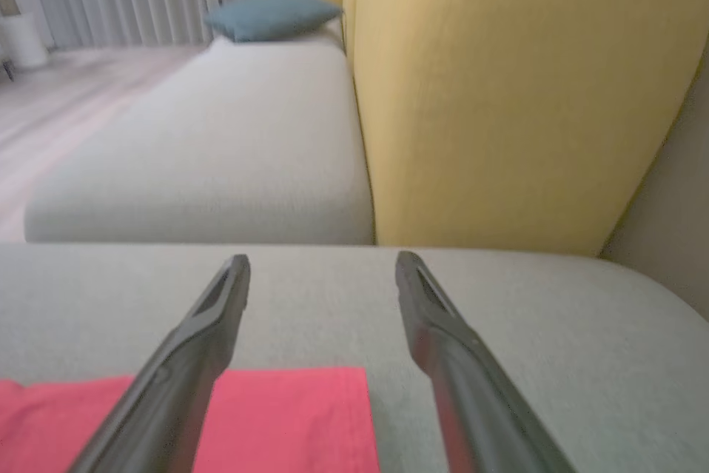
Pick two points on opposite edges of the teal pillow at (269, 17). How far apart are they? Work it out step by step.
Physical size ≈ 53.2 cm
Edges: (211, 28), (336, 5)
Size in the image = √((336 - 211)² + (28 - 5)²) = 127 px
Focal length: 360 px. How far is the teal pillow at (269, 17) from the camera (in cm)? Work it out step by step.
Distance from the camera = focal length × physical size / size in the image = 360 × 53.2 / 127 = 150.8 cm
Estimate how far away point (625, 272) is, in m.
0.38
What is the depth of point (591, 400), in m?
0.25
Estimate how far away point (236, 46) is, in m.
1.35
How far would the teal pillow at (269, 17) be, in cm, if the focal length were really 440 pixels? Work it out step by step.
Distance from the camera = focal length × physical size / size in the image = 440 × 53.2 / 127 = 184.3 cm
